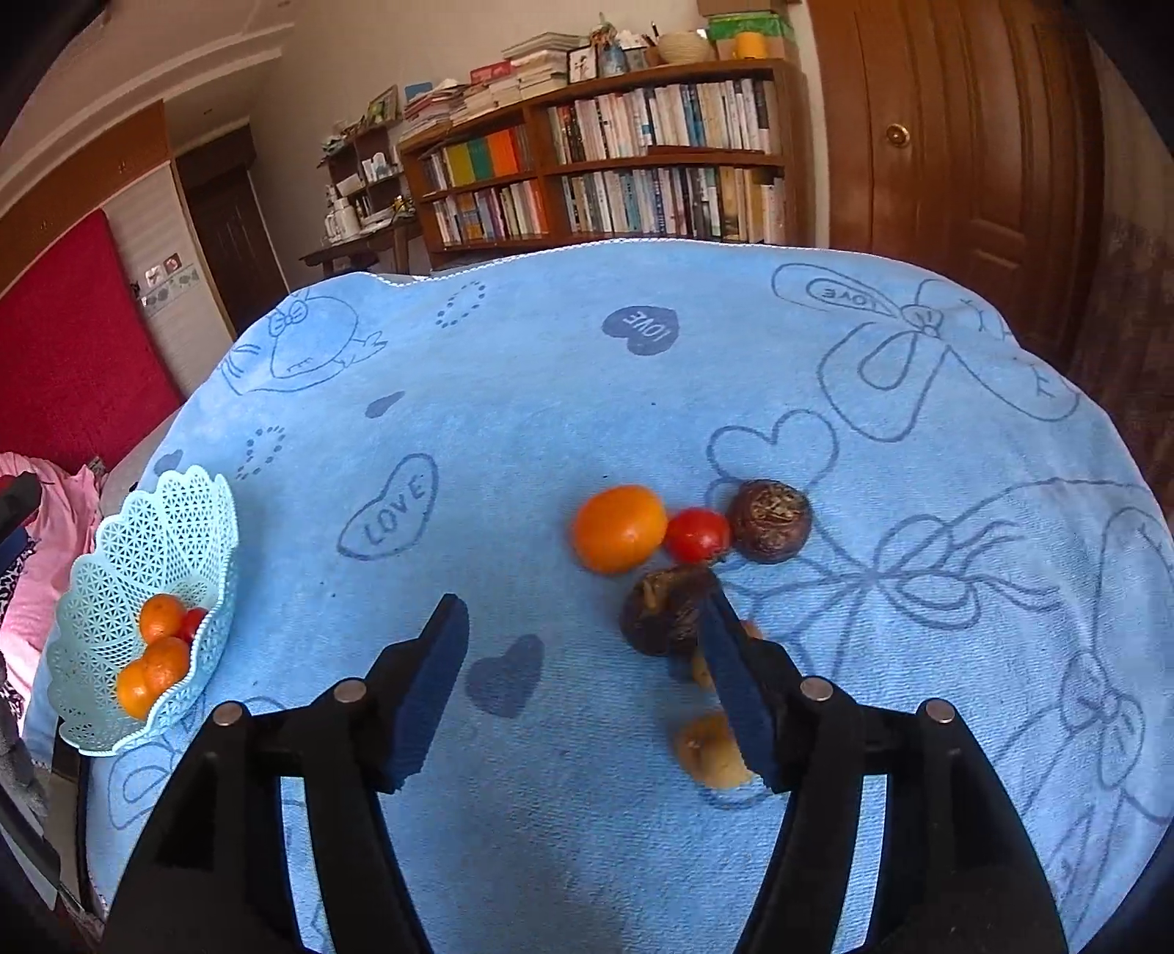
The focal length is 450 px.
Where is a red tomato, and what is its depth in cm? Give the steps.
Position in the image: (698, 534)
Opposite edges: (665, 535), (731, 535)
Span in pixels = 731 − 665 = 66 px
True span ≈ 2.8 cm
Depth = focal length × true span ÷ span in pixels = 450 × 2.8 ÷ 66 = 19.1 cm
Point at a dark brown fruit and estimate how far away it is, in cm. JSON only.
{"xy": [768, 514], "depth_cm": 18.0}
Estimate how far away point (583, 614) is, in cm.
18.6
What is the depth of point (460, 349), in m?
0.378
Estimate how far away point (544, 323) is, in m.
0.380
